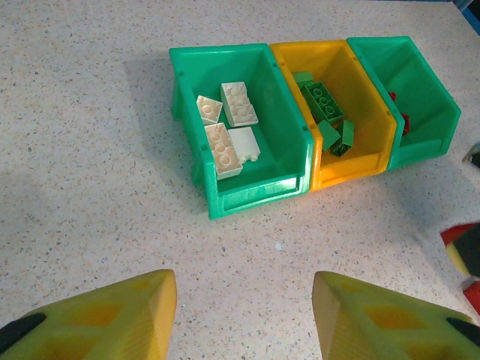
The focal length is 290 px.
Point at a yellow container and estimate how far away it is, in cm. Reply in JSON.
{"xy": [331, 61], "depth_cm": 40.4}
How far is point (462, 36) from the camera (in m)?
0.634
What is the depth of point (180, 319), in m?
0.277
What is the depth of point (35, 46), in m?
0.361
